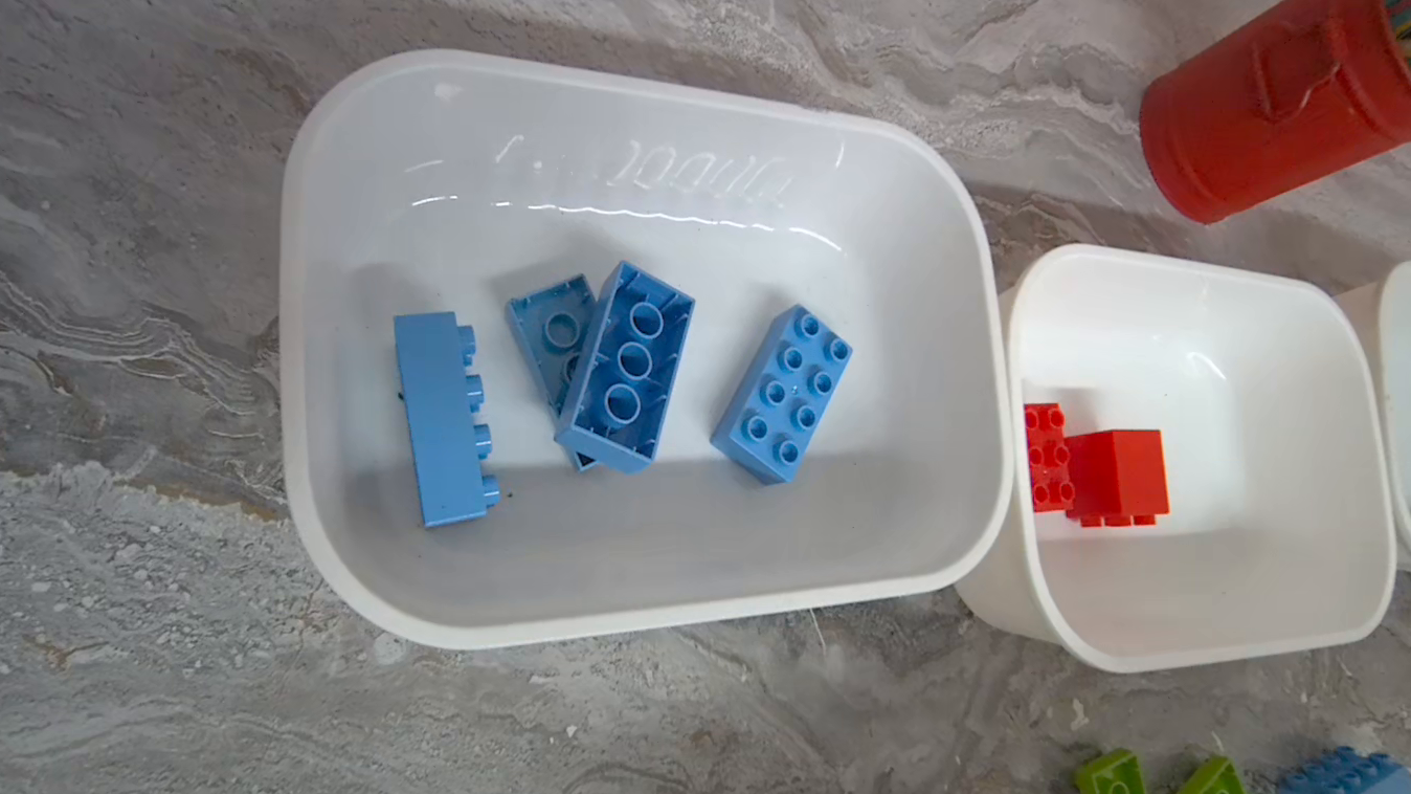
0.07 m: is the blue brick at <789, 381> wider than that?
nope
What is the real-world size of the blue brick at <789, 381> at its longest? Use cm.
6.4 cm
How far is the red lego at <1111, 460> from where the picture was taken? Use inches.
12.9 in
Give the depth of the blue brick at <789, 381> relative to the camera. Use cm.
28.2 cm
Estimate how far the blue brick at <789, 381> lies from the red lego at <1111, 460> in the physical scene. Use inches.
6.5 in
